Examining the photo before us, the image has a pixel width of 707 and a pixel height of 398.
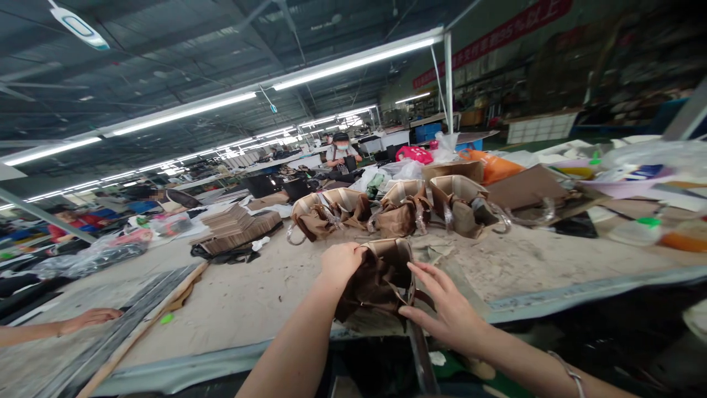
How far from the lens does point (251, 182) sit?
1311 mm

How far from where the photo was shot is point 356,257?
0.355 meters

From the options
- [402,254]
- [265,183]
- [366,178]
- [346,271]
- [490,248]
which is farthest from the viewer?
[265,183]

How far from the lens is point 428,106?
300.50 inches

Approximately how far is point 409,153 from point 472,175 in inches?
22.02

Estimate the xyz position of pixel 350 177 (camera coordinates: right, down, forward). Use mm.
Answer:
(21, -295, 1426)

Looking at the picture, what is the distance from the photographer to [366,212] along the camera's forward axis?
78.9 centimetres

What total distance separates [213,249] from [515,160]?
1.736 m

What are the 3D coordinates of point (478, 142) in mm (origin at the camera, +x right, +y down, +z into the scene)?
(1584, -995, 2081)

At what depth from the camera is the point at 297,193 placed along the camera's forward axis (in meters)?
1.332

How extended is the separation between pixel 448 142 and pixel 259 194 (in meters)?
1.702

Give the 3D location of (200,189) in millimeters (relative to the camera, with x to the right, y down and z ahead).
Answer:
(-5546, -737, 6398)

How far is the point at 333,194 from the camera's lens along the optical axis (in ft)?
2.865

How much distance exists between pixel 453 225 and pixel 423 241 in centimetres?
12.4

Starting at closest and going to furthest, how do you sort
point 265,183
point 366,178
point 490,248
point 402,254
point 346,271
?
point 346,271
point 402,254
point 490,248
point 366,178
point 265,183

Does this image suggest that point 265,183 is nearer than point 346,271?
No

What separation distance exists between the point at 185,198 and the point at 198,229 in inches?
44.28

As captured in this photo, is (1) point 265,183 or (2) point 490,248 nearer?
(2) point 490,248

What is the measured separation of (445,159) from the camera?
1.340m

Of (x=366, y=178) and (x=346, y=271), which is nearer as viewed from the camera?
(x=346, y=271)

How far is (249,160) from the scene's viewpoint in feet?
20.986

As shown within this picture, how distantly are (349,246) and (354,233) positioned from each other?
0.442 meters

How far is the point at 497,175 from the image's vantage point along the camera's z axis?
0.774m
